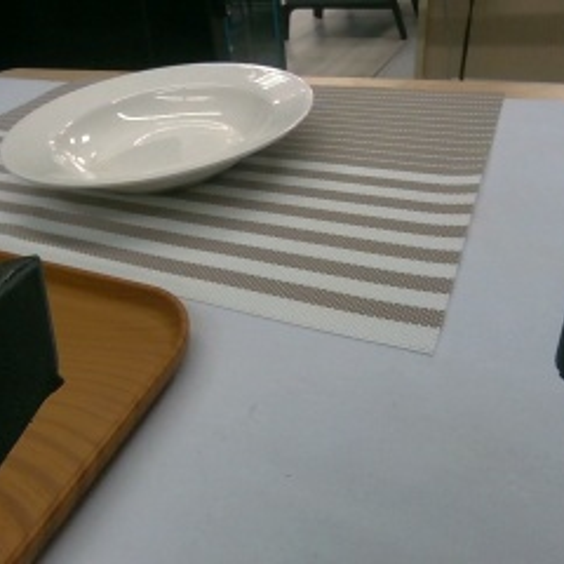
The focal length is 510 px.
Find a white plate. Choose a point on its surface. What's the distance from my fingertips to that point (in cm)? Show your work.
Where the fingertips would meet: pixel (309, 311), depth ≈ 11.2 cm
White plate: pixel (151, 130), depth ≈ 40.0 cm
Forward = object depth − fingertip depth = 40.0 − 11.2 = 28.8 cm
Right of the fingertips ≈ -10.1 cm
Down from the fingertips ≈ -12.5 cm
Total distance = √(forward² + right² + down²) = √(28.8² + (-10.1)² + (-12.5)²) = 33.0 cm
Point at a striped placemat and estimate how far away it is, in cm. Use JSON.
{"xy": [313, 240], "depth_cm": 27.4}
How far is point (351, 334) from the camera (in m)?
0.22
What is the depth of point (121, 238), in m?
0.30
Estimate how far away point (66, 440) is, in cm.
18.3
